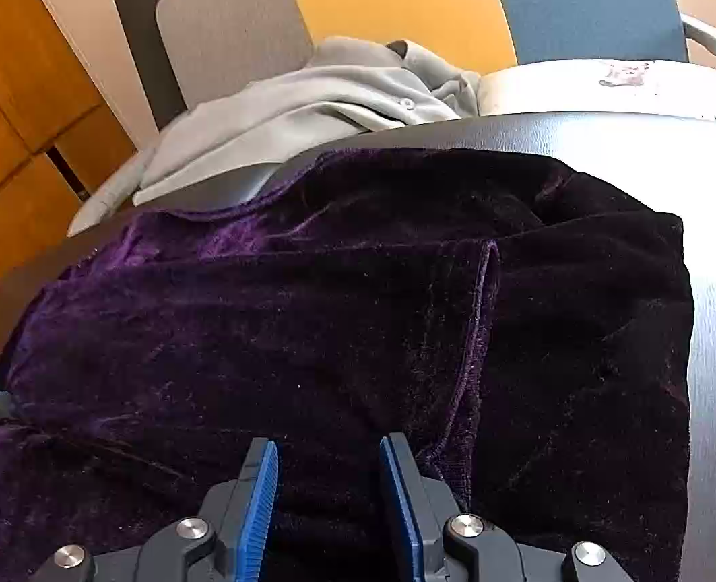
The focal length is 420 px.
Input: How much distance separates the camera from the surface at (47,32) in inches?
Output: 36.9
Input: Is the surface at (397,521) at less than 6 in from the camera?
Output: yes
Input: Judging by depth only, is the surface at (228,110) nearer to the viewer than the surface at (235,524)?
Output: no
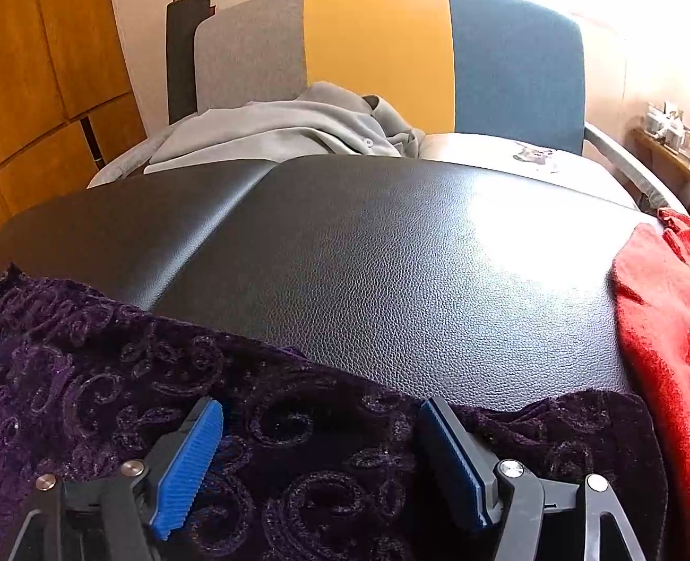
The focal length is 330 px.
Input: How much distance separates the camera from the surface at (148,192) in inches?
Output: 14.7
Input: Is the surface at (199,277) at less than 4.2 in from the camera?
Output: no
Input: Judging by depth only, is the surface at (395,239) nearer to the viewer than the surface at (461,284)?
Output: no
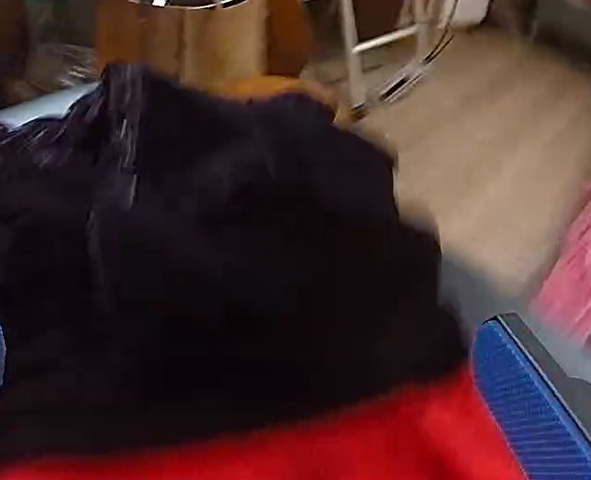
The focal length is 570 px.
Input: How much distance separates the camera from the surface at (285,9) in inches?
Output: 42.7
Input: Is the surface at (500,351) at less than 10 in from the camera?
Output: yes
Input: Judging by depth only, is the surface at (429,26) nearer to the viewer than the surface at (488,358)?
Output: no
